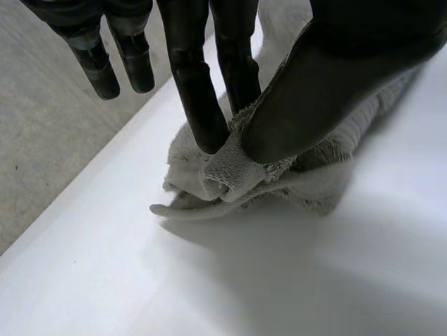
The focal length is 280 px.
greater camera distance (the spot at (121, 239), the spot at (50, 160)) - The spot at (50, 160).
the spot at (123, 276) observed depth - 236 millimetres.
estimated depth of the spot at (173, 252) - 222 millimetres.
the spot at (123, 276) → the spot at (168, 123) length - 289 millimetres.
